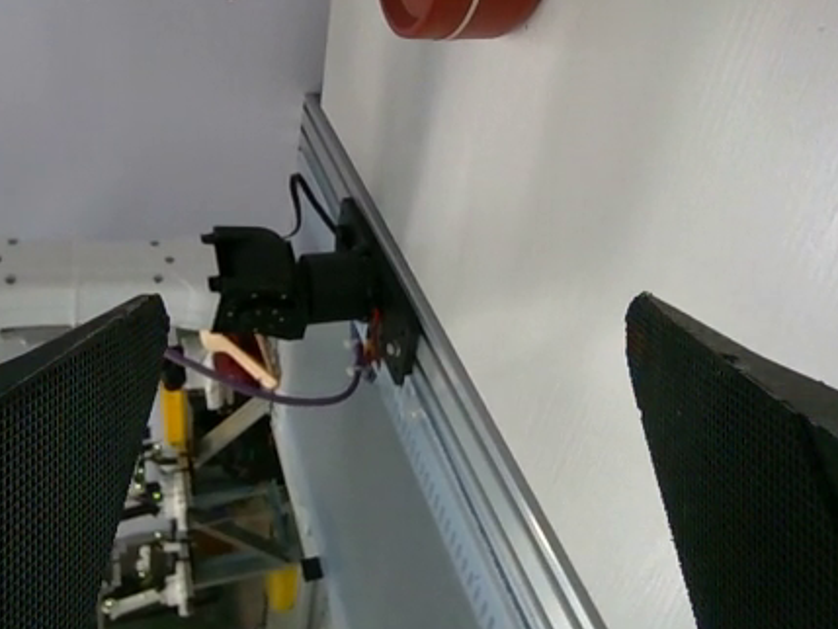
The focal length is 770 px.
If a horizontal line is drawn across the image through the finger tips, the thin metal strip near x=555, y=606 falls below it.
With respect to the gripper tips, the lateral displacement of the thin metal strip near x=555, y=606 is 9 cm to the right.
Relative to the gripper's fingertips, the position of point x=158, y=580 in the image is lower.
